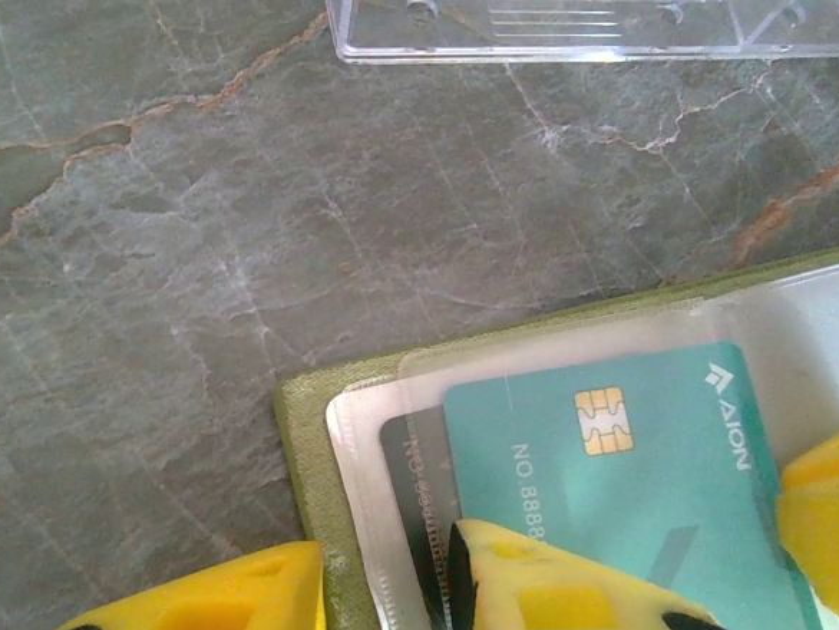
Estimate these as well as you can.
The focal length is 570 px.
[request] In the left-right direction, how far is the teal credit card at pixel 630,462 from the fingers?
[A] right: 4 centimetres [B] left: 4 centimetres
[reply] [A]
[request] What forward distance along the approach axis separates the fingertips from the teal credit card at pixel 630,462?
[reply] 1 centimetre
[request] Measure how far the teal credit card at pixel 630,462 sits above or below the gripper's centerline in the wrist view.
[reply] Up: 1 centimetre
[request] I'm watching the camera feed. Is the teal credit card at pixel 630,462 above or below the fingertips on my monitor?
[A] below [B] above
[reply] [B]
